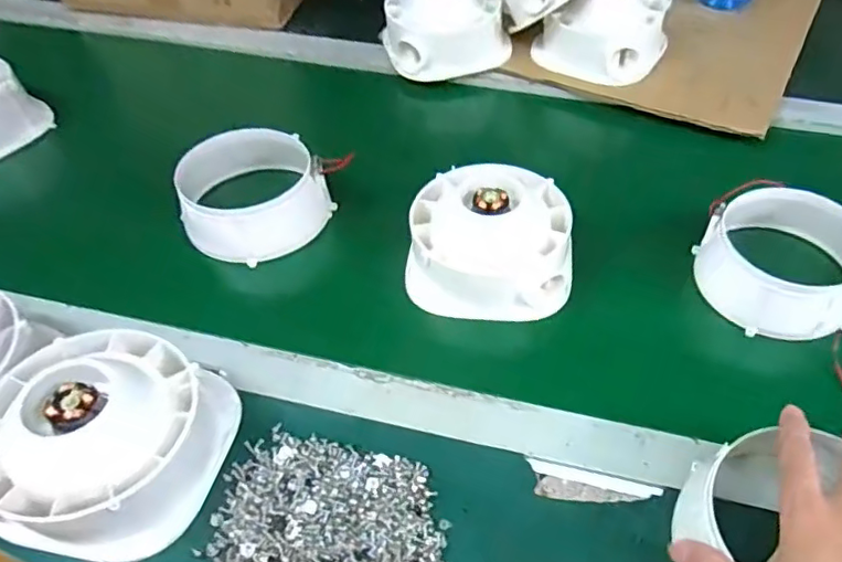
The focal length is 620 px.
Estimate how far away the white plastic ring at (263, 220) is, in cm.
53.4
